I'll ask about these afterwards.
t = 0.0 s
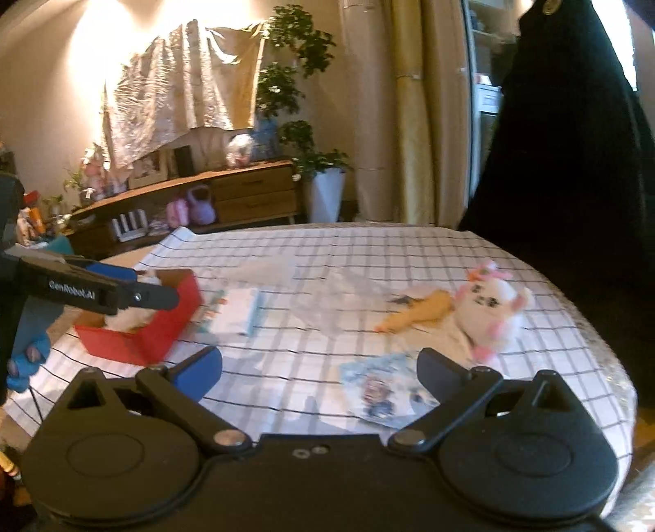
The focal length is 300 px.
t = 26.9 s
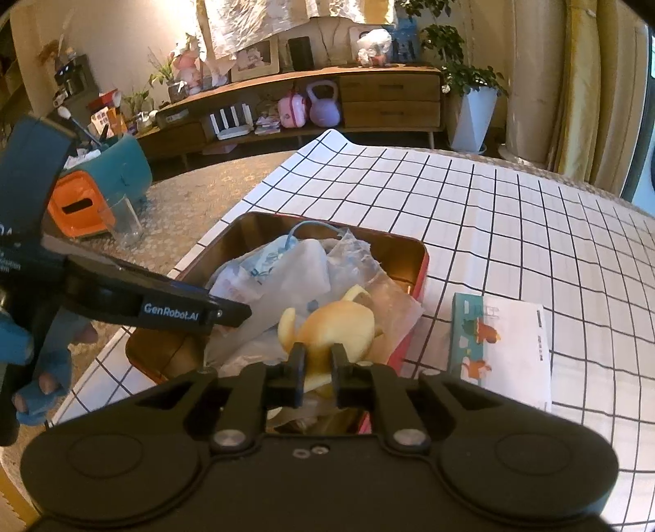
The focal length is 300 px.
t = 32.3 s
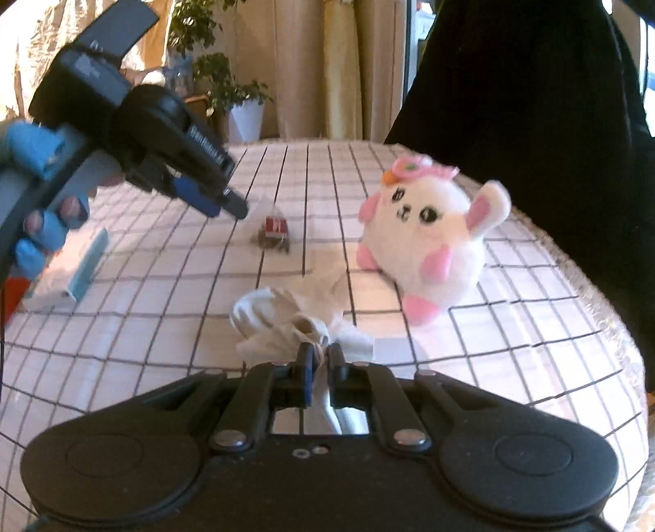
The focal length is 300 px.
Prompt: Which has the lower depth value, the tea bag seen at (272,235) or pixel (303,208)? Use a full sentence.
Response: From the camera's viewpoint, the closer of the tea bag seen at (272,235) and pixel (303,208) is the tea bag seen at (272,235).

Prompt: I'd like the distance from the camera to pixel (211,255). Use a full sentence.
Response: From where the picture was taken, pixel (211,255) is about 0.29 m away.

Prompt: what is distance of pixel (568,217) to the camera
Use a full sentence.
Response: Looking through the camera, pixel (568,217) is about 0.30 m away.

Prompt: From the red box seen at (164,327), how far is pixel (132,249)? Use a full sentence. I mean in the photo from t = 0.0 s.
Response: The vector from the red box seen at (164,327) to pixel (132,249) has a length of 1.91 m.

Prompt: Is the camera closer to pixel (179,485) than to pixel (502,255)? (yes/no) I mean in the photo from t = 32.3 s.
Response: Yes.

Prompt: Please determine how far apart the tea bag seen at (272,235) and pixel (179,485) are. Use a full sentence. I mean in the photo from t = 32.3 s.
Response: As the crow flies, the tea bag seen at (272,235) to pixel (179,485) is 0.26 m.

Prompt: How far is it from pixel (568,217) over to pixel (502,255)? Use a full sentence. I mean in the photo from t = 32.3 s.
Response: As the crow flies, pixel (568,217) to pixel (502,255) is 0.14 m.

